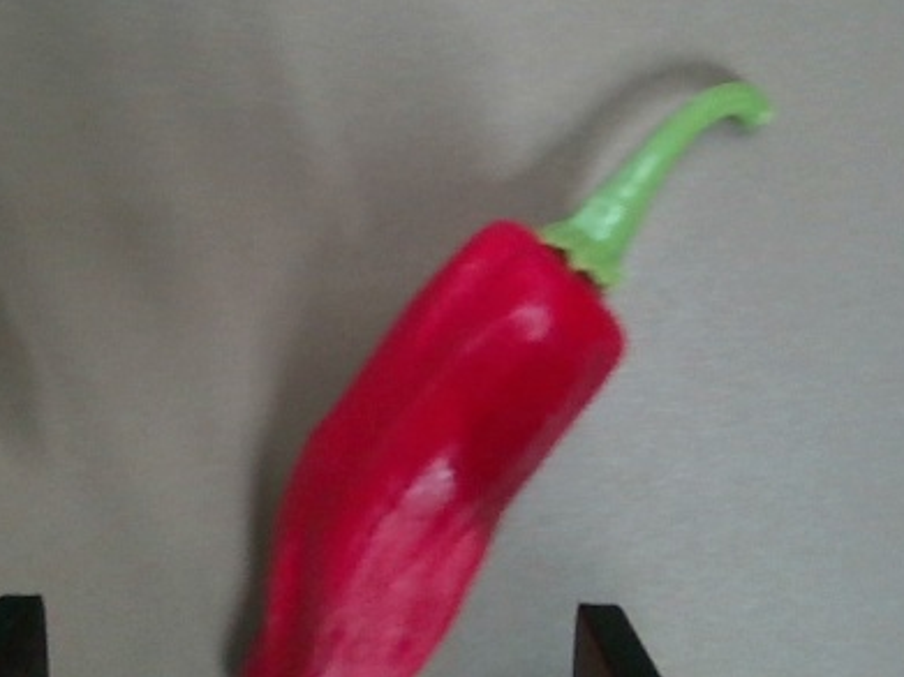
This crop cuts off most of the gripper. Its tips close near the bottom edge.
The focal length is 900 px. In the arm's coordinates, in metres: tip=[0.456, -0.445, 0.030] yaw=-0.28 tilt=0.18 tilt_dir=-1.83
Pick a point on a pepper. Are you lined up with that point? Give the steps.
Pepper: pixel (491, 361)
Spot straight below the gripper: (314, 623)
Error right in the picture ≈ 0.032 m
Error up in the picture ≈ 0.054 m
Picture right, in the arm's axes = (cos(yaw), sin(yaw)) = (cos(-0.28), sin(-0.28)) = (0.961, -0.276)
Picture up, in the arm's axes = (-sin(yaw), cos(yaw)) = (0.276, 0.961)
Move = error right × picture right + error up × picture up = 0.032 × (0.961, -0.276) + 0.054 × (0.276, 0.961) = (0.046, 0.043) m
Target = tip + move = (0.456, -0.445) + (0.046, 0.043) = (0.502, -0.402) m
Distance to move = √(0.046² + 0.043²) = 0.063 m
Lined up (within 0.02 m)? 0.063 ≥ 0.02, so no
